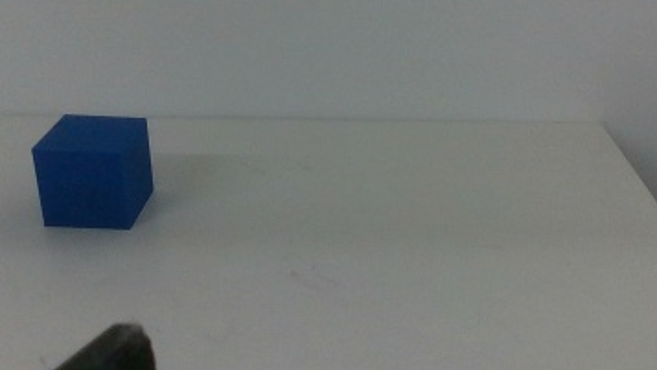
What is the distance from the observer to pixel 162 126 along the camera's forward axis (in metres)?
0.65

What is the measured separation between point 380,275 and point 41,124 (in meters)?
0.33

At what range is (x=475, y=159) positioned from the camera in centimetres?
59.9

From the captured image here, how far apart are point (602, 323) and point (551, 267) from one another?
5.3 cm

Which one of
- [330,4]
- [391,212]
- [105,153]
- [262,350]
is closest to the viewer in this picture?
[262,350]

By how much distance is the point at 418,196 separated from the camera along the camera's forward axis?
546mm

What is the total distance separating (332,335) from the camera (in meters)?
0.41

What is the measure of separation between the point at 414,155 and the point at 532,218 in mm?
115

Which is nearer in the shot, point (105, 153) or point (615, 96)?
point (105, 153)

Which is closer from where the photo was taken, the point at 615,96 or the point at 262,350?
the point at 262,350

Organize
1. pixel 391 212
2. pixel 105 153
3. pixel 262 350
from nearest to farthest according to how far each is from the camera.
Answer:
pixel 262 350
pixel 105 153
pixel 391 212

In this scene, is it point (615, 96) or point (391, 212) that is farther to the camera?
point (615, 96)

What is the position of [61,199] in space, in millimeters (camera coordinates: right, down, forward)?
(-157, 9, 497)

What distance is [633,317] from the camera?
1.388ft

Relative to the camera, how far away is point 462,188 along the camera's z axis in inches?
21.86

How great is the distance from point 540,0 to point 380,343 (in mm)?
332

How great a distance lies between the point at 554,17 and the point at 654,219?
18.6 centimetres

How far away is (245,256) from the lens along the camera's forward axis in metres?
0.48

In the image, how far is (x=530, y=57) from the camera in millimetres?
640

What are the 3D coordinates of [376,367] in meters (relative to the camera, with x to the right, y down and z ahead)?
(0.022, 0.085, 0.389)

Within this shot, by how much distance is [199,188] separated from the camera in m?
0.55

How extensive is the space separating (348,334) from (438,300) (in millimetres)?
56

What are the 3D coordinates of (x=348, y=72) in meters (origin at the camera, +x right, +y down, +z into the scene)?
(0.016, -0.088, 0.647)
